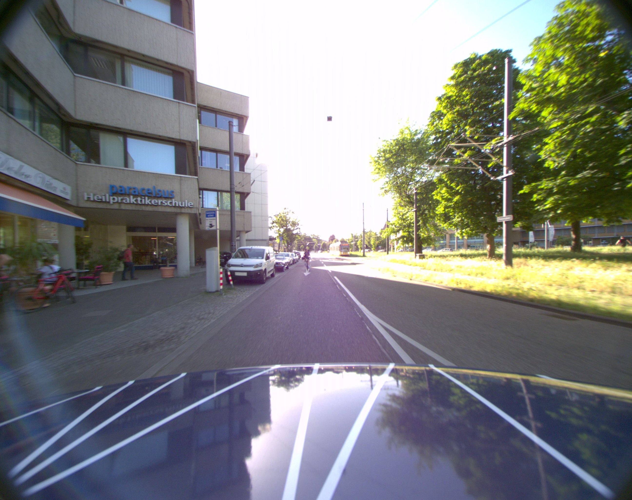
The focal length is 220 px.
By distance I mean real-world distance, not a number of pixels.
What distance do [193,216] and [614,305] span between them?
16934 millimetres

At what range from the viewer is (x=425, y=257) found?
20.6 m

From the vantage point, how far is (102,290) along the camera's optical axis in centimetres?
912

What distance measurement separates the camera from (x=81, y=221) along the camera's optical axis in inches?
324

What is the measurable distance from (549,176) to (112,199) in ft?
73.4

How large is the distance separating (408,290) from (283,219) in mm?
49142

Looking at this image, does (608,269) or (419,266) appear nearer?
(608,269)

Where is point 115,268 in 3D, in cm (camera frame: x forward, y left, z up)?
(980, 890, -69)

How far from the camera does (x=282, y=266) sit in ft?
53.8

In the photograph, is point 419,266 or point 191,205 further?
point 419,266

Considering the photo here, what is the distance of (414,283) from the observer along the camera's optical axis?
427 inches

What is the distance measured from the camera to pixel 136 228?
1748 cm

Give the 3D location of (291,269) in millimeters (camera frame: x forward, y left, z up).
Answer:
(20467, 2390, -1540)

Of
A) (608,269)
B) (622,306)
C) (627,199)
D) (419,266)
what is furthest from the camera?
(419,266)

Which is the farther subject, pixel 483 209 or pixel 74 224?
pixel 483 209

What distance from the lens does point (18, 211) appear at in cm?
542

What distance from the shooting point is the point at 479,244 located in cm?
7457

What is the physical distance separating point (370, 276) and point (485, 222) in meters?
10.0

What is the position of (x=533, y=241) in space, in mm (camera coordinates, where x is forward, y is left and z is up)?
(61016, -59528, 2916)

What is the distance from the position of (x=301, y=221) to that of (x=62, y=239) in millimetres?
53237

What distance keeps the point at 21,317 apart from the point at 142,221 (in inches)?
409

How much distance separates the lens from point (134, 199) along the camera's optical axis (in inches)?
428

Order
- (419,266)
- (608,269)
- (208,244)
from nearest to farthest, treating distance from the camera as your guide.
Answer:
1. (608,269)
2. (419,266)
3. (208,244)
